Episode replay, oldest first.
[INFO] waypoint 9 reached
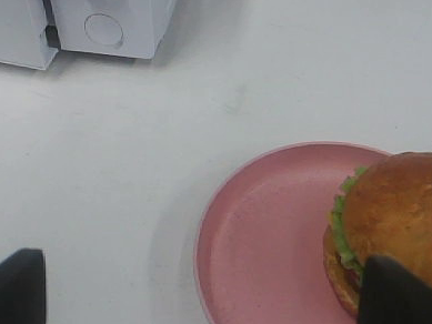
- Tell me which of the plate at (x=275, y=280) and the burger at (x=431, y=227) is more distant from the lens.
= plate
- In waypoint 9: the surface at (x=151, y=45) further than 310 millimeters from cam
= Yes
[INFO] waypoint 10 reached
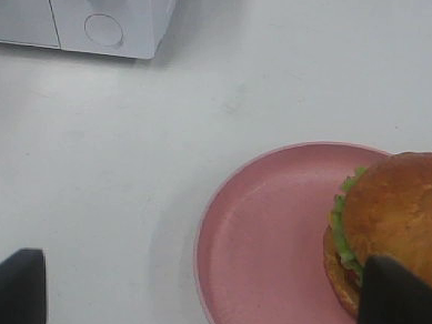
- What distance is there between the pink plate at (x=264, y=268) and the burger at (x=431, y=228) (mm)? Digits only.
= 125
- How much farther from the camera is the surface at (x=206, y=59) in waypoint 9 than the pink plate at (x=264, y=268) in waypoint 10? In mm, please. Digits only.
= 157
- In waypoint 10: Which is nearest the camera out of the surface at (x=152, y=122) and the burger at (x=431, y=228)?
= burger at (x=431, y=228)
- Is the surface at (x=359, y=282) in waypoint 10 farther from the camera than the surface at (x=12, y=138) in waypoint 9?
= No
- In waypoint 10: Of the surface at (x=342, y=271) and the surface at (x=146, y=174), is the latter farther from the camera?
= Yes
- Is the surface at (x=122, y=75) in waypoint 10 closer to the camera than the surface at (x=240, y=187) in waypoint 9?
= No
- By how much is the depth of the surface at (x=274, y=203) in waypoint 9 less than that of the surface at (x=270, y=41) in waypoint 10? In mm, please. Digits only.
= 143
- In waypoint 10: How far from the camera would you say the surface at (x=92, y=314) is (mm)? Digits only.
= 379
